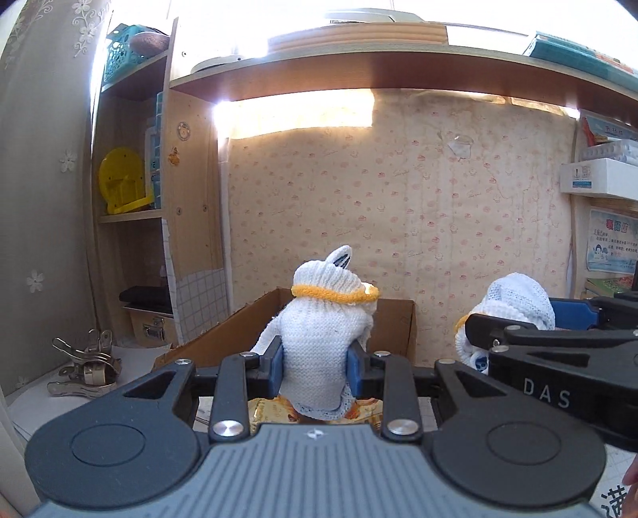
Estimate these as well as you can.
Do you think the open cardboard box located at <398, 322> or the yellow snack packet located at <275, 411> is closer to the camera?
The yellow snack packet
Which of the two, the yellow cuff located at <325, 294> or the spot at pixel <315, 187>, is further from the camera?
The spot at pixel <315, 187>
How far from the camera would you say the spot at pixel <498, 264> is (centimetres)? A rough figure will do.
~38 centimeters
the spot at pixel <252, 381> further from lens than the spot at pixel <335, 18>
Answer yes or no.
No
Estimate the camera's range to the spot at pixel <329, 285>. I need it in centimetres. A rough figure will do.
~15 centimeters
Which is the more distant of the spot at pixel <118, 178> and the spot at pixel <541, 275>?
The spot at pixel <118, 178>
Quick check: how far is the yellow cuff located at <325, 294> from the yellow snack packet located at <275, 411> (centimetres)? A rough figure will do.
~17 centimeters
